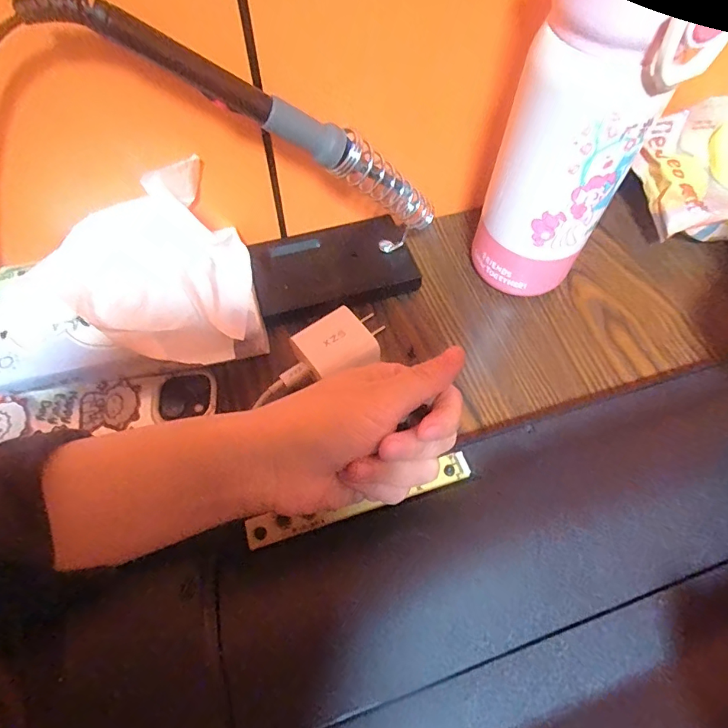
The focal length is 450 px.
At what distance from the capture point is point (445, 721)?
174 mm

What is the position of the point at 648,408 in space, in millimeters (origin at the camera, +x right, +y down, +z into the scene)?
(168, 26, 263)

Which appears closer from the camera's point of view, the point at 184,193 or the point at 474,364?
the point at 184,193

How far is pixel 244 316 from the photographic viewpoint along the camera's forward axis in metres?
0.274

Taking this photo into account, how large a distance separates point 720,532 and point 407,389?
0.528 ft

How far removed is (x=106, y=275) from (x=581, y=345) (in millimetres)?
297

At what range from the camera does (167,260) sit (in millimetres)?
254

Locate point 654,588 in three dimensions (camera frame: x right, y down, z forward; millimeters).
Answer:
(128, 98, 196)

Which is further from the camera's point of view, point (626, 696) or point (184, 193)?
point (184, 193)

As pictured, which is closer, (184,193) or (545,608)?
(545,608)

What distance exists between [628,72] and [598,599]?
23.2 cm

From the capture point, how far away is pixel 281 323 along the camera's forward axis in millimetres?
309

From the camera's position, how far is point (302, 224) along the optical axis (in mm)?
330

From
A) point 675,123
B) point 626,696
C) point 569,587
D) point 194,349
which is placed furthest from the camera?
point 675,123

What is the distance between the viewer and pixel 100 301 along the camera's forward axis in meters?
0.242

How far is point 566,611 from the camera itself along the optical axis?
19.4 centimetres

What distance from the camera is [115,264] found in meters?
0.243

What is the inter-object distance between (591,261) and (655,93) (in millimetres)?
158

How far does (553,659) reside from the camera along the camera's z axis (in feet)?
0.602

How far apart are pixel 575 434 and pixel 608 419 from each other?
0.94 inches

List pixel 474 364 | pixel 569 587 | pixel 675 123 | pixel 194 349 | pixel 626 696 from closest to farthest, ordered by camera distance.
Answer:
pixel 626 696 < pixel 569 587 < pixel 194 349 < pixel 474 364 < pixel 675 123

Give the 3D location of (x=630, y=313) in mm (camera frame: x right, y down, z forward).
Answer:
(195, -37, 328)

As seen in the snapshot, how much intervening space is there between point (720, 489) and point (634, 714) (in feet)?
0.378
